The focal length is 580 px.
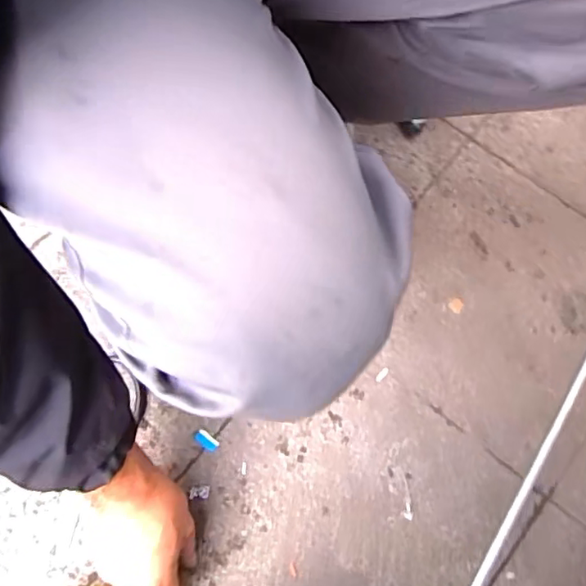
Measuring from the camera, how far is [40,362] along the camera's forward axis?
1.107 ft

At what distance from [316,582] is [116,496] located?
23.0 centimetres

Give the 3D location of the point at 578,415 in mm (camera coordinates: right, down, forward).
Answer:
(308, 132, 623)

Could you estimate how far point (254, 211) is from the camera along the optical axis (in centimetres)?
24.7

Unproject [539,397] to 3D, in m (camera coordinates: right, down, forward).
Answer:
(0.269, 0.114, 0.629)

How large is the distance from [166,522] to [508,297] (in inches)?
17.27

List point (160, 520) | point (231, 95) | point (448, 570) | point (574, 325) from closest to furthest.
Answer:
point (231, 95) → point (160, 520) → point (448, 570) → point (574, 325)

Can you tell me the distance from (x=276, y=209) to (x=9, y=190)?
5.34 inches

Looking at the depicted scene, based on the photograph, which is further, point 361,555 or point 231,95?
point 361,555

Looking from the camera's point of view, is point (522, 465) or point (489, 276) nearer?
point (522, 465)

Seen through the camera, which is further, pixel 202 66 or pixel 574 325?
pixel 574 325

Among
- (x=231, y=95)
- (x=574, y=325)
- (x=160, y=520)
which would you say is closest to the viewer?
(x=231, y=95)

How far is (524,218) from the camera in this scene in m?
0.691

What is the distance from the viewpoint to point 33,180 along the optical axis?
26.8 centimetres

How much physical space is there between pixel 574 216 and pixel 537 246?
6.4cm

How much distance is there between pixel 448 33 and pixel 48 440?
1.300 ft

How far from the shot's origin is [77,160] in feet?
0.836

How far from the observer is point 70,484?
0.413 m

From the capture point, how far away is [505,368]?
0.639 meters

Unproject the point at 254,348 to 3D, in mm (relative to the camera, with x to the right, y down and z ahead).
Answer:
(-16, 24, 250)

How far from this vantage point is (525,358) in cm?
64.3

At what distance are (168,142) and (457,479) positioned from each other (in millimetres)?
488

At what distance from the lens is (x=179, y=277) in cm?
24.9
